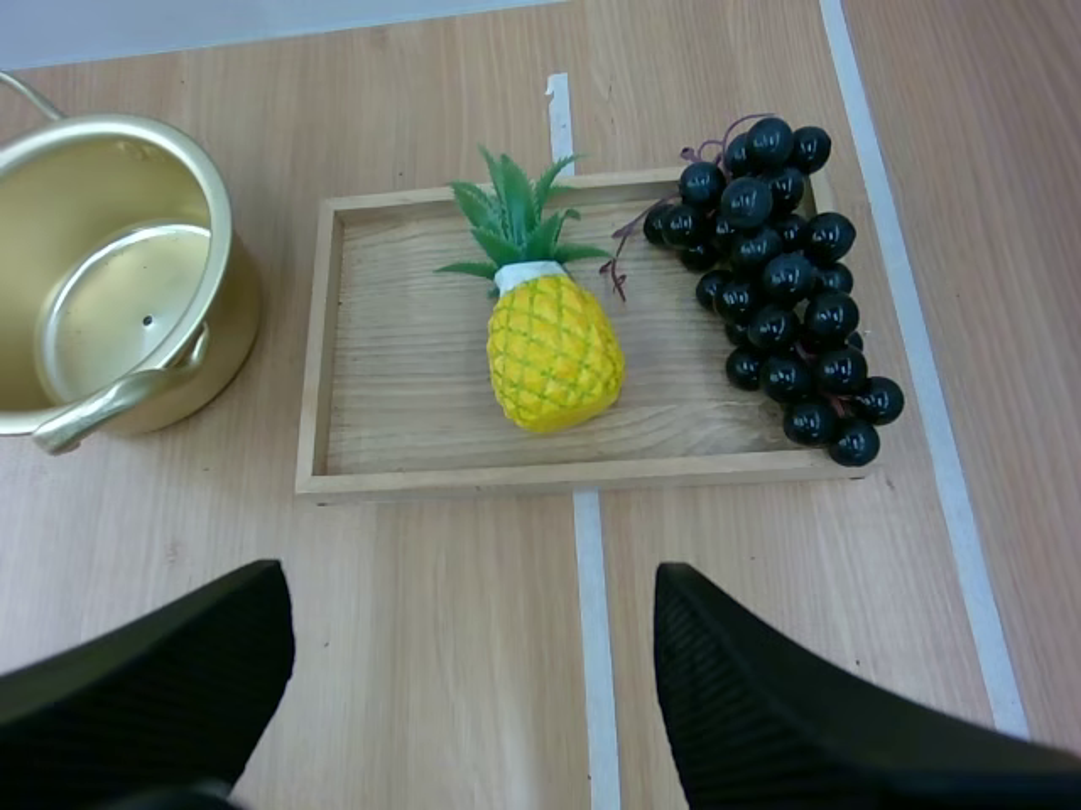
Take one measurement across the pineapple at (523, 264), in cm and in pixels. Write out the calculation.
Physical span ≈ 13.2 cm
Edges: (481, 147), (580, 420)
Apparent span = sqrt((580 - 481)^2 + (420 - 147)^2) = 290 px
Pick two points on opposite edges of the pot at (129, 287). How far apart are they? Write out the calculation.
Physical span ≈ 15.2 cm
Edges: (130, 117), (130, 432)
Apparent span = 432 - 117 = 315 px
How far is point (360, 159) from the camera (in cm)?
38.5
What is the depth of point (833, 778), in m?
0.06
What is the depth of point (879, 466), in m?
0.30
